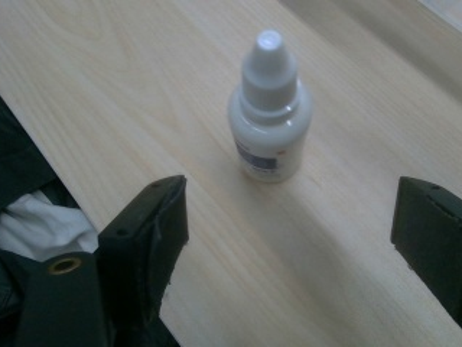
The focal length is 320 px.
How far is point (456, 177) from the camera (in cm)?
15.3
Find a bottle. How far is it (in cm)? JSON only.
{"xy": [270, 103], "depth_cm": 9.5}
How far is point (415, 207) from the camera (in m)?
0.090
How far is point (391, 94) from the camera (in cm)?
16.6
